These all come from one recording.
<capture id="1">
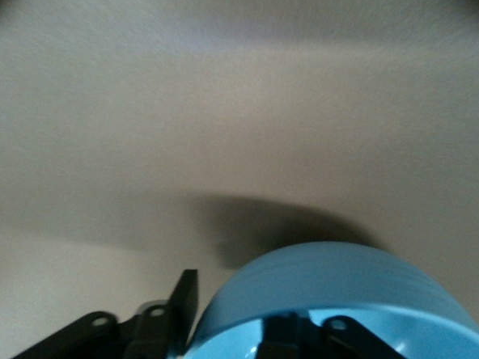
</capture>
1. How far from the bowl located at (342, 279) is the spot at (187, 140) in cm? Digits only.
8.6
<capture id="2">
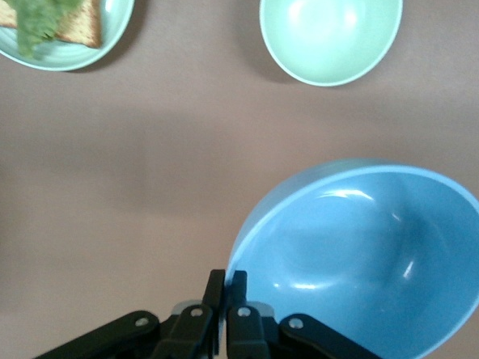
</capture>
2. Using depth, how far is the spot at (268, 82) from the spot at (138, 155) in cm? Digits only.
18.8
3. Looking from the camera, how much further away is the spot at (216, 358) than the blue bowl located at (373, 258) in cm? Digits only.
17.1
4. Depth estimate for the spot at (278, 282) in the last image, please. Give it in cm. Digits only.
20.0
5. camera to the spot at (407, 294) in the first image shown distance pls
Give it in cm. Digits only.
10.5
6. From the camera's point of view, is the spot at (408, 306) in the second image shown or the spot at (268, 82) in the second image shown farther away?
spot at (268, 82) in the second image shown
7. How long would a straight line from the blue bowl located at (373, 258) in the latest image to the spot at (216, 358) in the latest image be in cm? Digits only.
26.0
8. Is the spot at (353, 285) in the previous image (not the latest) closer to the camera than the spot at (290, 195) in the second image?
Yes.
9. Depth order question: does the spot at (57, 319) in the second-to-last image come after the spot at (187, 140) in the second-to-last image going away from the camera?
Yes.
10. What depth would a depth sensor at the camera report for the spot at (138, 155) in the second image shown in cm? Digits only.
40.9
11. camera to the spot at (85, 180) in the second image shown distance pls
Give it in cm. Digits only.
42.4
